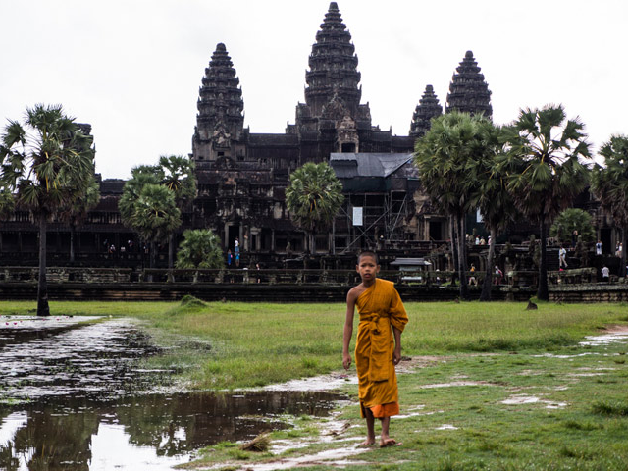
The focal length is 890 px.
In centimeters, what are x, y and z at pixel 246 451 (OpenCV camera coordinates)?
(-61, 197, 812)

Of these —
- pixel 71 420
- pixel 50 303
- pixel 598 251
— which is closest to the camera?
pixel 71 420

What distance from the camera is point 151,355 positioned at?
1740 centimetres

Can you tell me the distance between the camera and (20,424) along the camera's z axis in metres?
9.77

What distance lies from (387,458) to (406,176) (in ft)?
233

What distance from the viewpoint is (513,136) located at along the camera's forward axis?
122 ft

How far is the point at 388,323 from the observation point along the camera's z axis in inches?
331

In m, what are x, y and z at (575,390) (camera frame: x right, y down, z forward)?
(3.16, 1.87, 10.79)

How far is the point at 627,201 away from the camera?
1718 inches

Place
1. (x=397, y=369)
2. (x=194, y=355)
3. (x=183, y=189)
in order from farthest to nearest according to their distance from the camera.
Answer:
(x=183, y=189) > (x=194, y=355) > (x=397, y=369)

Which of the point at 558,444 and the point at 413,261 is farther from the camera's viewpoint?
the point at 413,261

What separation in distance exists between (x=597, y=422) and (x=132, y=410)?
215 inches

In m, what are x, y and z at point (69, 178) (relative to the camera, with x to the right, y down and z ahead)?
(-8.36, -1.96, 30.46)

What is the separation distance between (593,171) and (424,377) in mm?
37520

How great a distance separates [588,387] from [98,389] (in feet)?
21.9

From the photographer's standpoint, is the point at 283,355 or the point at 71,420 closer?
the point at 71,420

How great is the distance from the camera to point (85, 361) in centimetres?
1625

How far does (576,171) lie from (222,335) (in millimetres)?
19814

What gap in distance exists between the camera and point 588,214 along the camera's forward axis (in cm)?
7302

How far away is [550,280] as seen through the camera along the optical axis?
4629 centimetres

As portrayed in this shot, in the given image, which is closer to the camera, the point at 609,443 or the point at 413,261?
the point at 609,443

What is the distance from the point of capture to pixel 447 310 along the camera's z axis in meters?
32.2

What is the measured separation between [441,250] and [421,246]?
4.45 meters
